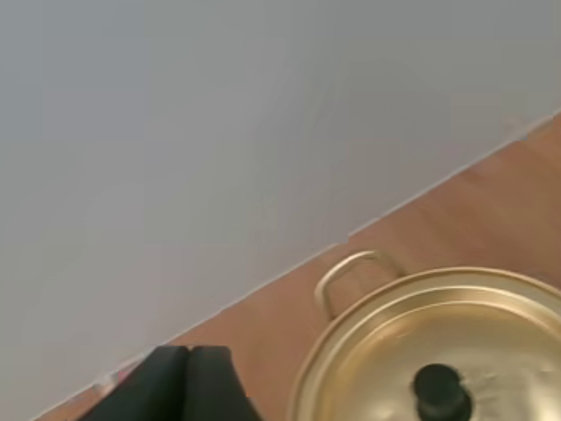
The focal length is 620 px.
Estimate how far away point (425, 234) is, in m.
0.478
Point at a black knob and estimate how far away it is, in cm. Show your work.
Location: (443, 400)
Endpoints: (418, 410), (462, 388)
Size in the image = √((462 - 418)² + (410 - 388)²) = 49 px
Actual size ≈ 2.3 cm
Depth = focal length × actual size / size in the image = 620 × 2.3 / 49 = 29.1 cm
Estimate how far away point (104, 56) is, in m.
0.353
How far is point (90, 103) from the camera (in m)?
0.368
